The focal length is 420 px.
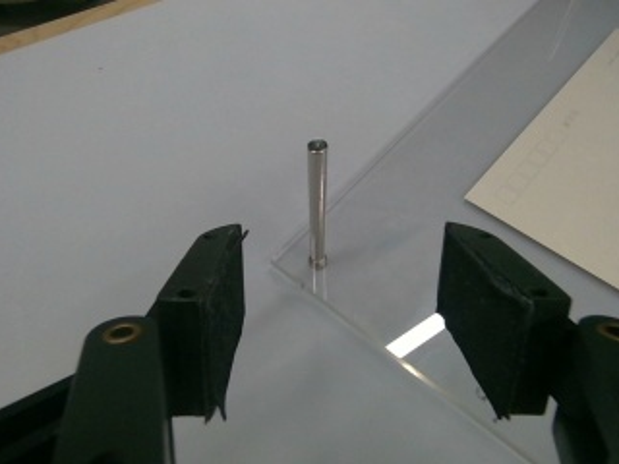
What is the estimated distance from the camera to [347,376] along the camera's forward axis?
0.16m

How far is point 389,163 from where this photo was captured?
0.21 metres

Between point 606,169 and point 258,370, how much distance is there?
19.1cm

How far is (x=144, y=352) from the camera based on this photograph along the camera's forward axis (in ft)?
0.21

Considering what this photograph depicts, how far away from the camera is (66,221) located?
7.90 inches

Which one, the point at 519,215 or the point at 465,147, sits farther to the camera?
the point at 465,147

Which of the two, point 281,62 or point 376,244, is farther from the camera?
point 281,62

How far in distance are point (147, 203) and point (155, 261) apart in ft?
0.12

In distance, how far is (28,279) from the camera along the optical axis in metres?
0.18

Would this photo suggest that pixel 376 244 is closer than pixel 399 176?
Yes

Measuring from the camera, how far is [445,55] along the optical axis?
0.872 ft

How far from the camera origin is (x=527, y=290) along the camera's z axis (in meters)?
0.07

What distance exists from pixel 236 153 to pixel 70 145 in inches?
3.75

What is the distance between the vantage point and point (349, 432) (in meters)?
0.15

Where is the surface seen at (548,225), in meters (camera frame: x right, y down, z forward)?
(0.107, -0.003, 0.190)

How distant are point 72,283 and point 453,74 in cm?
23.6

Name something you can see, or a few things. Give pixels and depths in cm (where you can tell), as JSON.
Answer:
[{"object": "card", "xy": [606, 174], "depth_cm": 20.5}, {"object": "pin", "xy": [316, 203]}]

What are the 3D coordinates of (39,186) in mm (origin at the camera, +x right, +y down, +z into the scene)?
(-140, -24, 214)
